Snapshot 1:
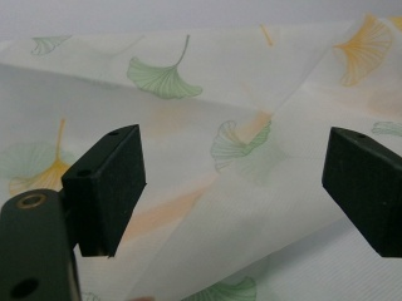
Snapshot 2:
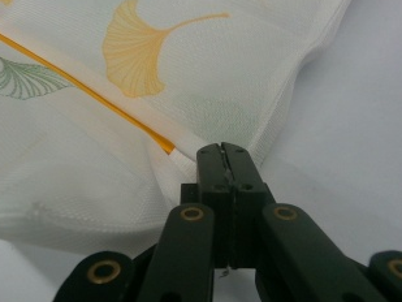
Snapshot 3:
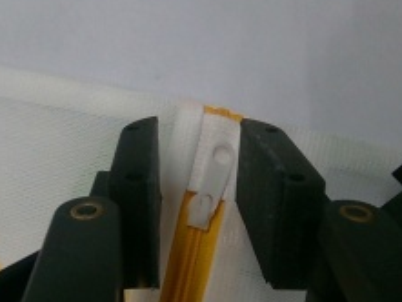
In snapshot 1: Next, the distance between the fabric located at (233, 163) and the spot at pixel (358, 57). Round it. roughly 5 in
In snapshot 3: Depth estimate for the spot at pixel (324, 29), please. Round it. Depth: 6 in.
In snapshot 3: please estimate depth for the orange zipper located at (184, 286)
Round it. Depth: 4 in.
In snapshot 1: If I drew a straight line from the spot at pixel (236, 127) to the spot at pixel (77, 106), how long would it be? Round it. I get 5 in.
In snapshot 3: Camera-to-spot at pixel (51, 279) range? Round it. Its depth is about 2 in.
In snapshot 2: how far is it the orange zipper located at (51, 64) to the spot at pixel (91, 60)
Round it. approx 1 in
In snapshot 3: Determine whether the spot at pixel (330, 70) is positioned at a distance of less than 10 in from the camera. Yep.
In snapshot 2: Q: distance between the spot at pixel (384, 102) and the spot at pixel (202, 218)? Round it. Roughly 4 in in a straight line.
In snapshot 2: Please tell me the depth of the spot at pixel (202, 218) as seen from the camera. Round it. Maybe 3 in.
